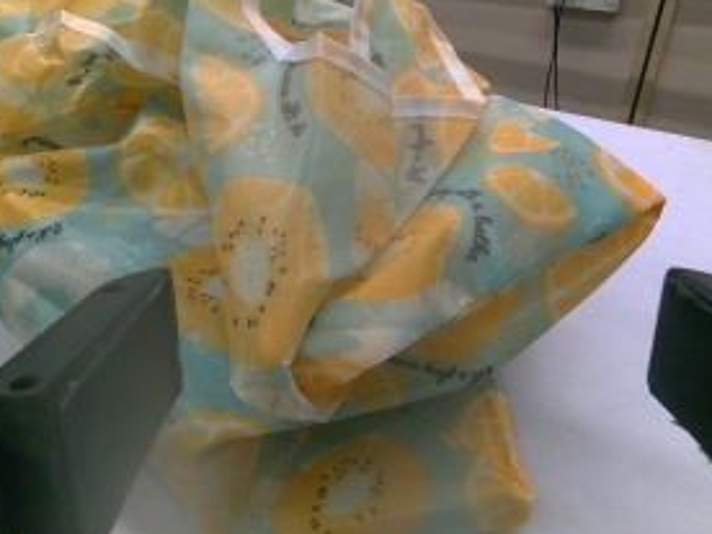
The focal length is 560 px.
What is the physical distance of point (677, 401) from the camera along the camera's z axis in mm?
87

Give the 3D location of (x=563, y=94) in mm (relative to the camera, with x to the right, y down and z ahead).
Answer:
(559, -466, 1491)

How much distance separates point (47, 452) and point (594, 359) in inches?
9.02

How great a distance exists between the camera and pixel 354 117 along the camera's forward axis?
0.155 m

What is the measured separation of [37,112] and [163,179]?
0.054 m

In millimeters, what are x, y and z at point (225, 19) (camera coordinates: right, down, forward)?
(-39, -74, 167)

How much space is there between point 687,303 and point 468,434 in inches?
5.00

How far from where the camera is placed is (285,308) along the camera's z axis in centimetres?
13.3

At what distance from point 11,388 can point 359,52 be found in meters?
0.148

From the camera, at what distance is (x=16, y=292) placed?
186 mm

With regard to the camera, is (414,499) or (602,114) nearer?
(414,499)

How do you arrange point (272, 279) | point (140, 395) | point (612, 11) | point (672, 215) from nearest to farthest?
1. point (140, 395)
2. point (272, 279)
3. point (672, 215)
4. point (612, 11)

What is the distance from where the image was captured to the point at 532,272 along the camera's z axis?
0.157m

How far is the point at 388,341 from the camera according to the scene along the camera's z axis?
14.3 centimetres

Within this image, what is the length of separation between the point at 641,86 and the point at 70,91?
1.509 m

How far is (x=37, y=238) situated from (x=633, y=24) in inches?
59.14

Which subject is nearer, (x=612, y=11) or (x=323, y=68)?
(x=323, y=68)

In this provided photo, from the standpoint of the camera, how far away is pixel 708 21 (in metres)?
1.265

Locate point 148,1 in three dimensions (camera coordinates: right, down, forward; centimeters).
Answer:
(-7.4, -9.5, 19.8)

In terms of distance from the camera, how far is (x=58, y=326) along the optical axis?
0.077 m

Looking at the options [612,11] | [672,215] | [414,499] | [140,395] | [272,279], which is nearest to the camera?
[140,395]

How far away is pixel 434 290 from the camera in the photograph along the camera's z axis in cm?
14.8
